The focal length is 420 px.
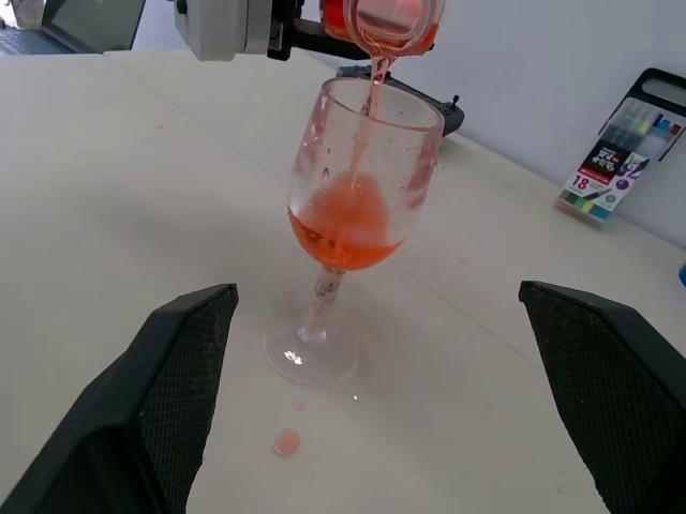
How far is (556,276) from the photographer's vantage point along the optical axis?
0.430 metres

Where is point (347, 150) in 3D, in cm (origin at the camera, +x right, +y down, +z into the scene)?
(0.4, -4.7, 18.5)

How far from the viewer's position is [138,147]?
433mm

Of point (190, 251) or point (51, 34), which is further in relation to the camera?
point (51, 34)

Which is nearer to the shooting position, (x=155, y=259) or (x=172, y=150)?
(x=155, y=259)

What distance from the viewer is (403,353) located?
299mm

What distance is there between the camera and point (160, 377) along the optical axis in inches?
2.49

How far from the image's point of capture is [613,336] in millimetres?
70

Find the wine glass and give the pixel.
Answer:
[349,225]

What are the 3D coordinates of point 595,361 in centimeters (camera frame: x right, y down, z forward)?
(4.6, 1.9, 7.5)

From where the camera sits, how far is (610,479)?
0.071 meters

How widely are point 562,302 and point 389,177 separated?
119 mm

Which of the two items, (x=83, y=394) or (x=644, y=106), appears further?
(x=644, y=106)

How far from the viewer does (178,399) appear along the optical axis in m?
0.068

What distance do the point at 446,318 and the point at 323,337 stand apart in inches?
4.32

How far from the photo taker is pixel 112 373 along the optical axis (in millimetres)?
63

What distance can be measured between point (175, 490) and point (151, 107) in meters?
0.540

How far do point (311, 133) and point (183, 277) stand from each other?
0.530 feet
